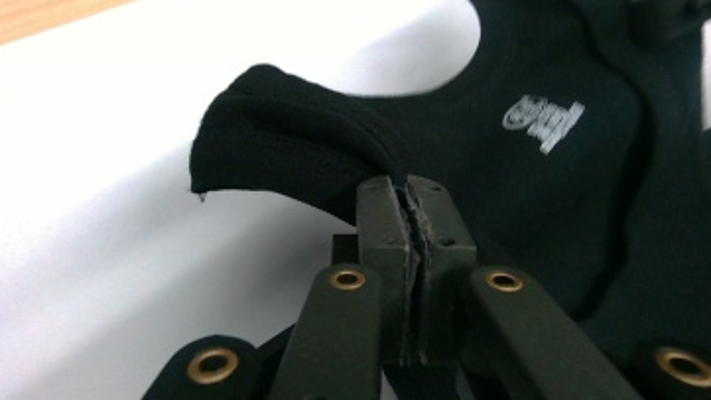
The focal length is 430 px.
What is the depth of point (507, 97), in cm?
17.0
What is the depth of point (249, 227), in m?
0.194
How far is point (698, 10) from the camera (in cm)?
16.8
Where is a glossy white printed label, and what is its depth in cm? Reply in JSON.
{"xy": [542, 121], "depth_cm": 16.4}
